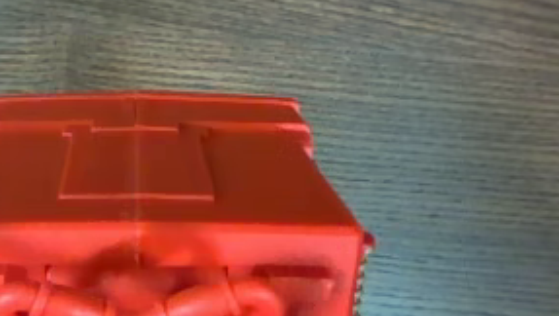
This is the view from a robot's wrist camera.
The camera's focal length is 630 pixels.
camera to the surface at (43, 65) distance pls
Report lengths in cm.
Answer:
16.6 cm
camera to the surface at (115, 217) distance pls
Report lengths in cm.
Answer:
6.2 cm
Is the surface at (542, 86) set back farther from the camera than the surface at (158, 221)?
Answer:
Yes
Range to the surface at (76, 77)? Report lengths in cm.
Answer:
16.9 cm
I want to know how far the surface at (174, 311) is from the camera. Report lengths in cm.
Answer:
6.1 cm
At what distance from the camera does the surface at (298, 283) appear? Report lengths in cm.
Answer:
6.6 cm
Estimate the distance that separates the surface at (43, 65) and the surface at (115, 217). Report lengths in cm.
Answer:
11.9 cm
